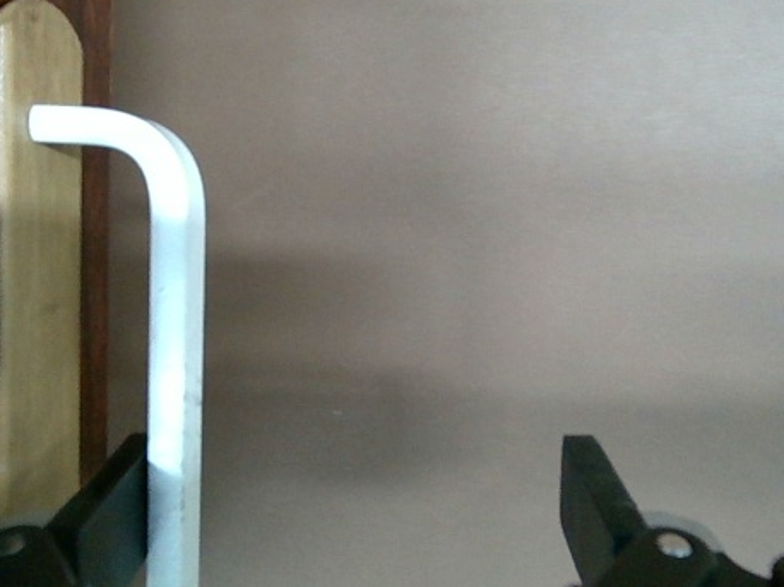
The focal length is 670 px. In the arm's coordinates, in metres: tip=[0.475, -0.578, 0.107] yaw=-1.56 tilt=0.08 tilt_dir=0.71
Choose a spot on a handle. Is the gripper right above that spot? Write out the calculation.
Handle: at (173, 324)
Where the gripper would land: (399, 371)
Error right in the image: about -0.033 m
Error up in the image: about 0.045 m
Image right, in the arm's axes = (cos(yaw), sin(yaw)) = (cos(-1.56), sin(-1.56)) = (0.011, -1.000)
Image up, in the arm's axes = (-sin(yaw), cos(yaw)) = (1.000, 0.011)
Move = error right * image right + error up * image up = -0.033 * (0.011, -1.000) + 0.045 * (1.000, 0.011) = (0.045, 0.033) m
Goal = tip + move = (0.475, -0.578) + (0.045, 0.033) = (0.520, -0.545) m
Distance to move = sqrt(0.045^2 + 0.033^2) = 0.056 m
Lined up (within 0.02 m)? 0.056 >= 0.02, so no
